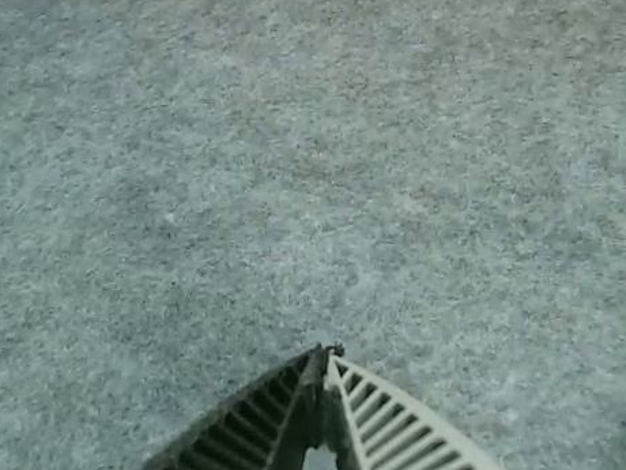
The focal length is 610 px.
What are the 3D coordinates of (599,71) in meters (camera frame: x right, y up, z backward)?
(0.107, 0.061, -0.229)

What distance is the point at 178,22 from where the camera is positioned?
0.29 metres

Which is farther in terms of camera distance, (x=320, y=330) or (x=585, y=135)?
(x=585, y=135)

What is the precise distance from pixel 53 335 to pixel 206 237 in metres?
0.06

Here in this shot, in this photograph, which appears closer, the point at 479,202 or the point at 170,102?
the point at 479,202

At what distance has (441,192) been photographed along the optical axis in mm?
212

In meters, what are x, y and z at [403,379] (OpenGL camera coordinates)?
(0.027, -0.043, -0.179)

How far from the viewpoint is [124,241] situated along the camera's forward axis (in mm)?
226

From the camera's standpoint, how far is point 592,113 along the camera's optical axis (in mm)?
219

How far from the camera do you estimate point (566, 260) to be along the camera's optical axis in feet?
0.62

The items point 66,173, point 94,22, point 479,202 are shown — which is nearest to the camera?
point 479,202

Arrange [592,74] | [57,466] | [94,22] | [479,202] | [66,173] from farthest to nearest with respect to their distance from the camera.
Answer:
[94,22] → [66,173] → [592,74] → [479,202] → [57,466]

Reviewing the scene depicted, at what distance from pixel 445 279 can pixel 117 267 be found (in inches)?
4.50

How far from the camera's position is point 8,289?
0.734 ft

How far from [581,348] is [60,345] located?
16.5 centimetres

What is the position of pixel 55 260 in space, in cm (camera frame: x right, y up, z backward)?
(-9.3, -1.0, -22.7)

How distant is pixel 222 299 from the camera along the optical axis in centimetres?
20.5

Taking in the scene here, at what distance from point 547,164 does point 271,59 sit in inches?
4.85

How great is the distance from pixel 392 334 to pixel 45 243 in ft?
0.44

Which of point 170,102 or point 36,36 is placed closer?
point 170,102

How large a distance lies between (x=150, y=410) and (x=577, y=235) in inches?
5.71

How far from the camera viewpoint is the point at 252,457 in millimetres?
99

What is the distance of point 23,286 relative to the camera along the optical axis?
0.733 feet
